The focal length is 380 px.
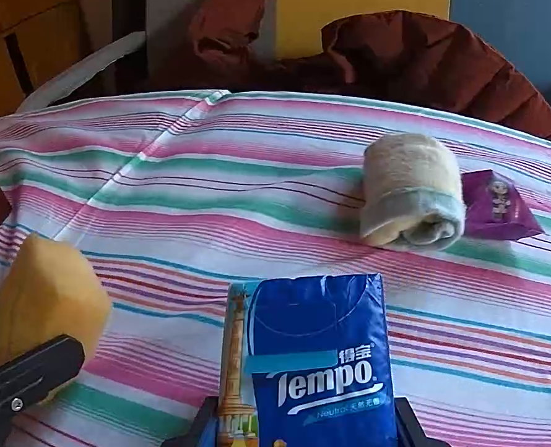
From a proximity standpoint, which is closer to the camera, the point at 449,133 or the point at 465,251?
the point at 465,251

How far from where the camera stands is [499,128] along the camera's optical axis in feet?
1.019

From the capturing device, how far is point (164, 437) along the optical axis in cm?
12.9

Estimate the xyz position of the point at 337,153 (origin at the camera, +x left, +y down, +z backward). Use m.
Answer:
(-0.044, -0.052, -0.274)

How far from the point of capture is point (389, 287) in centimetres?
18.1

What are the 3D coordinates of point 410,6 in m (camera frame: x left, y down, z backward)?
(-0.268, -0.484, -0.687)

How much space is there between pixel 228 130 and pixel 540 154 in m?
0.271

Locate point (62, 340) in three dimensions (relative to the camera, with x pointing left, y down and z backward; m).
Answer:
(0.084, 0.041, -0.126)

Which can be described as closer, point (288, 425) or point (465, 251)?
point (288, 425)

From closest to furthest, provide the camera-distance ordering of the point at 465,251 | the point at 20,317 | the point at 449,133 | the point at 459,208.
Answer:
the point at 20,317 < the point at 459,208 < the point at 465,251 < the point at 449,133

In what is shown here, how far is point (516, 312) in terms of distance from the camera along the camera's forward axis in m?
0.164

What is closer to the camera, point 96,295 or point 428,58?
point 96,295

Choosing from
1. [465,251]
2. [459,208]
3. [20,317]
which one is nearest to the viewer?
[20,317]

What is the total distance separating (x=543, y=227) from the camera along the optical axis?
0.210m

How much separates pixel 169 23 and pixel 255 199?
88.4 cm

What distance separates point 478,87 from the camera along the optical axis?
1.359ft

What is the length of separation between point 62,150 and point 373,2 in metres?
0.688

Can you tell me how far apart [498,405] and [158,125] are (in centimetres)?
34.3

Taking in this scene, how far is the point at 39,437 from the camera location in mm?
128

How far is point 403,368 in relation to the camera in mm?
148

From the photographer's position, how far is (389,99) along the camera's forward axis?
484 mm

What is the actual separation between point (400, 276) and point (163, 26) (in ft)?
3.238

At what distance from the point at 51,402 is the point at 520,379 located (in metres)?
0.220
